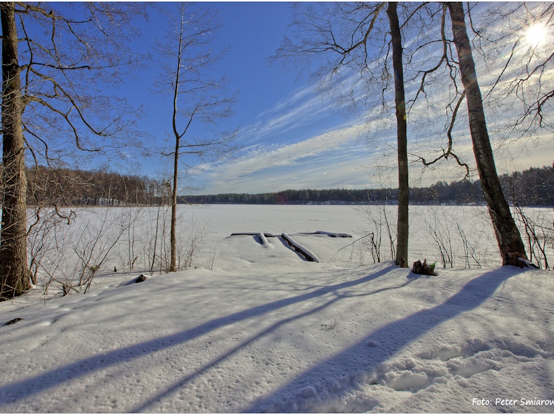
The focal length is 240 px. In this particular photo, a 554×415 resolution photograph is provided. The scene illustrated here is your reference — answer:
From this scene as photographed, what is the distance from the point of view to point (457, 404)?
4.29ft

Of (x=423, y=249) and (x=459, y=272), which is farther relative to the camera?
(x=423, y=249)

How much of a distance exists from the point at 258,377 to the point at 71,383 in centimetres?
115

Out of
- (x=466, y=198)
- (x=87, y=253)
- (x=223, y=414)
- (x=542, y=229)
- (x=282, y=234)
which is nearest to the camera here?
(x=223, y=414)

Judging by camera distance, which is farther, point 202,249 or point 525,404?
point 202,249

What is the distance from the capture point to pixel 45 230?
3.78m

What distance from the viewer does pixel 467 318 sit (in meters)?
2.19

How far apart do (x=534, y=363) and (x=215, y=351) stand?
2157 millimetres

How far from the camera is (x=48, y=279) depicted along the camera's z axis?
439 centimetres

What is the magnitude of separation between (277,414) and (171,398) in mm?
605

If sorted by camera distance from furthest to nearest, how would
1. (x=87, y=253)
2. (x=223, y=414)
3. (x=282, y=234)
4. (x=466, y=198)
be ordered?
1. (x=282, y=234)
2. (x=87, y=253)
3. (x=466, y=198)
4. (x=223, y=414)

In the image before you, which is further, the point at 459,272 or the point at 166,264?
the point at 166,264

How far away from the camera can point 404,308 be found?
2.46m

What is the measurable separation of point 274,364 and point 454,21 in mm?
6512

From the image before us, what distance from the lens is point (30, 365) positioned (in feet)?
5.08

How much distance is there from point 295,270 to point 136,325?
349cm

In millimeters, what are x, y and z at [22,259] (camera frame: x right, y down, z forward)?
(-3970, 818, 3558)

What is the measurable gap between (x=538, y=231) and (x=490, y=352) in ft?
18.7

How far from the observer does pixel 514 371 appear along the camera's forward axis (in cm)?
154

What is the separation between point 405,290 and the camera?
3.03 m

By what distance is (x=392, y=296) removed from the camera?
281 centimetres

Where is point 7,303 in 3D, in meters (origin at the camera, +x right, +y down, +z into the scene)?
(-3.65, 1.30, 3.09)

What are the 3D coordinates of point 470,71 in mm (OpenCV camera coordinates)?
(3571, -2509, 4474)
